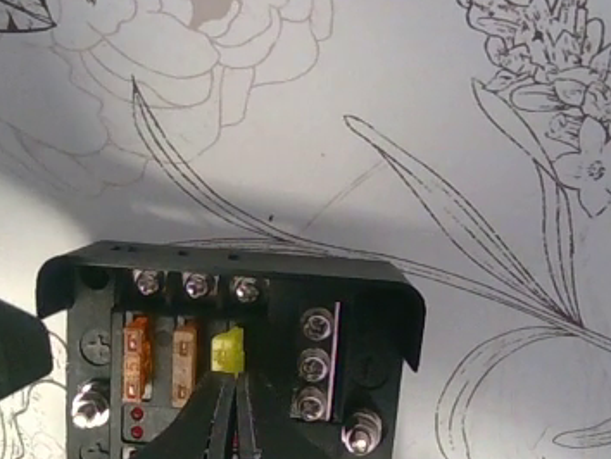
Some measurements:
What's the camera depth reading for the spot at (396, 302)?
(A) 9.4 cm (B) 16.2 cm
B
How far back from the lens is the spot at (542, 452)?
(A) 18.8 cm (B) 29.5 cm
A
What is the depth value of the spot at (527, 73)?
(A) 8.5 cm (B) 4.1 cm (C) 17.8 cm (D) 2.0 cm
C
